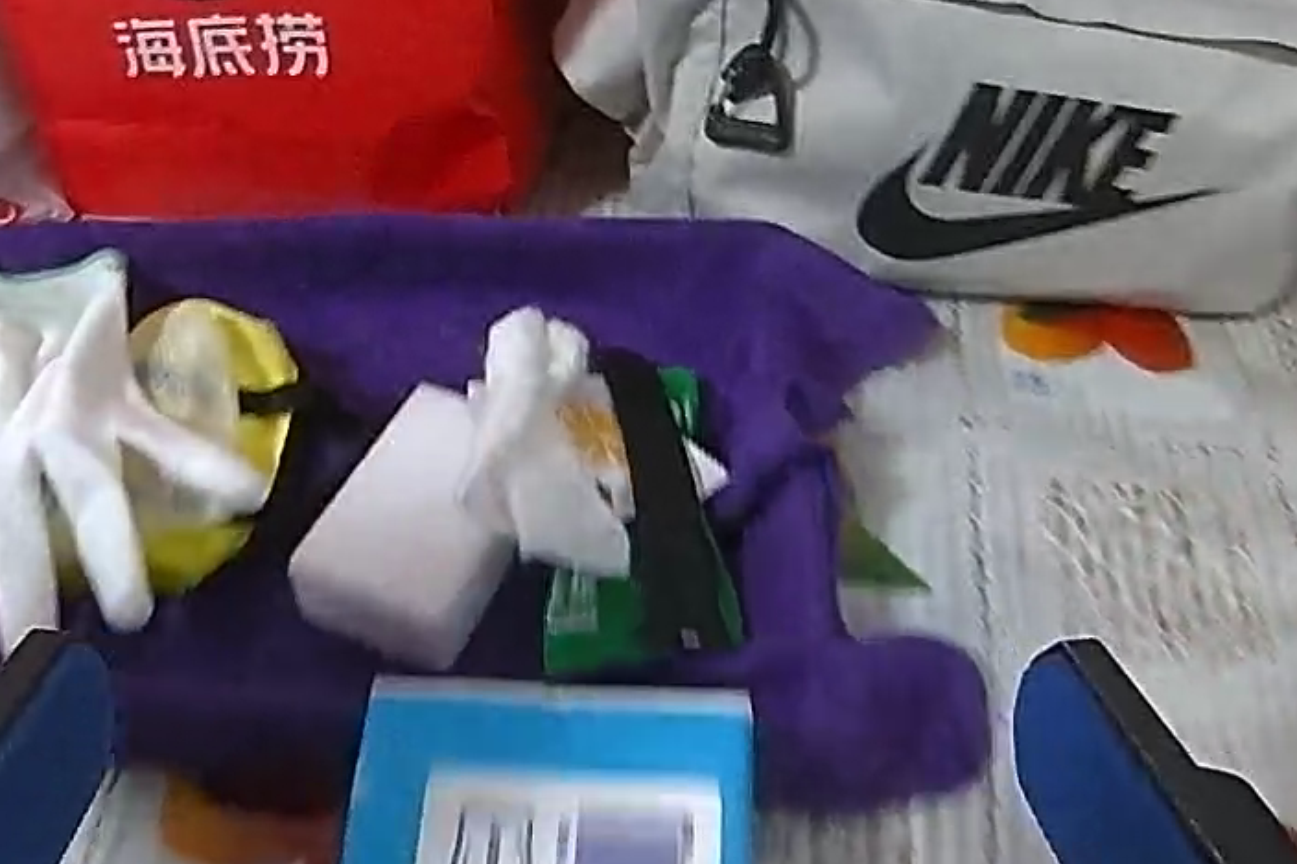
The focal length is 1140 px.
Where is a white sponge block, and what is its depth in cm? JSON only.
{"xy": [393, 566], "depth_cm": 30.9}
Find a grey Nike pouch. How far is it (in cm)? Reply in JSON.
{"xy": [977, 58], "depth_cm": 37.1}
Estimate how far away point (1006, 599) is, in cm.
33.0
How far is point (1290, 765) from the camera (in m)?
0.270
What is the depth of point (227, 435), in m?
0.349
